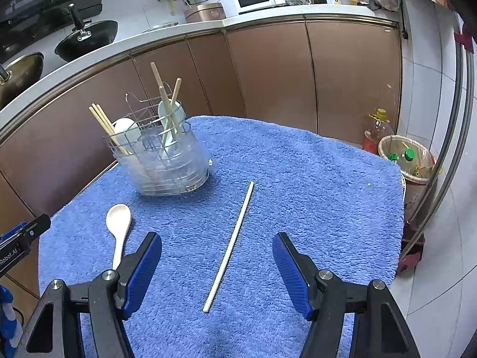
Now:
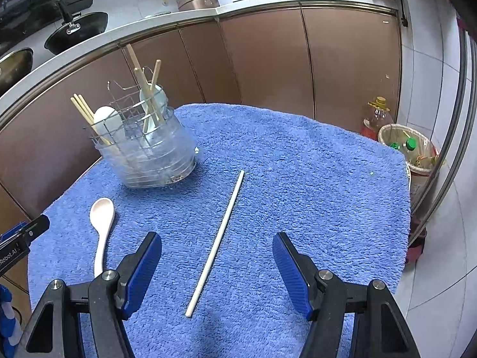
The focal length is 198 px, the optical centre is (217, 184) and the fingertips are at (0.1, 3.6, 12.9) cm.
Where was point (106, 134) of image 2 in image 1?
[126, 145]
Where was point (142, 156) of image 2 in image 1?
[160, 167]
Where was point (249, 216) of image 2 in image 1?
[259, 223]
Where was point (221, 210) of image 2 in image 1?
[233, 217]
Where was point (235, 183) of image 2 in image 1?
[246, 193]
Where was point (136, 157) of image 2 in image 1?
[154, 167]
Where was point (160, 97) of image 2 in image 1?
[179, 113]
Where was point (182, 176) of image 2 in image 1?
[196, 186]
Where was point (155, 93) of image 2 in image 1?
[175, 109]
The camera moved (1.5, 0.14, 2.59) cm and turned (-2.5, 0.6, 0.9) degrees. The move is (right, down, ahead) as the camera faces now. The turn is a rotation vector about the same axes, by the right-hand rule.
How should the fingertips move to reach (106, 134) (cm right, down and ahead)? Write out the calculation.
Match in image 1: (126, 145)
Lens distortion: too large to triangulate
Depth ≈ 23.6 cm
Right of the camera ≈ -15.3 cm
Down from the camera ≈ -6.8 cm
Offset = (right, down, depth) - fingertips = (-15.3, -6.8, 23.6) - (0.1, 3.6, 12.9) = (-15.4, -10.4, 10.7) cm
Is that point where the fingertips would close? no
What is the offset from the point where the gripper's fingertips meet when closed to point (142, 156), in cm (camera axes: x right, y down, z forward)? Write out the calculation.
Match in image 1: (160, 167)
Lens distortion: too large to triangulate
Depth ≈ 25.3 cm
Right of the camera ≈ -10.2 cm
Down from the camera ≈ -3.7 cm
Offset = (right, down, depth) - fingertips = (-10.2, -3.7, 25.3) - (0.1, 3.6, 12.9) = (-10.3, -7.3, 12.4) cm
Is that point where the fingertips would close? no
